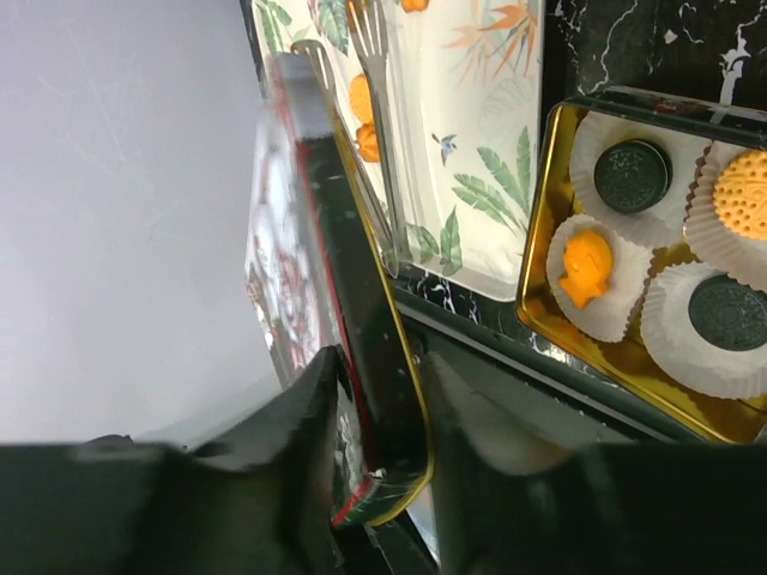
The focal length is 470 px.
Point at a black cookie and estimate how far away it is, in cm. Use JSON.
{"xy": [728, 312], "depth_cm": 27.3}
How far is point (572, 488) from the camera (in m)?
0.032
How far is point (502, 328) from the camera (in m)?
0.470
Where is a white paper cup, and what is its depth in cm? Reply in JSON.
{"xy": [605, 318], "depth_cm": 34.4}
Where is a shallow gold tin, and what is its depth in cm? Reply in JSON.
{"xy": [720, 419], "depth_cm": 27.6}
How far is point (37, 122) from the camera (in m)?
0.611
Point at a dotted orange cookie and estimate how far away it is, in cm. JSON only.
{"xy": [741, 185], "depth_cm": 24.4}
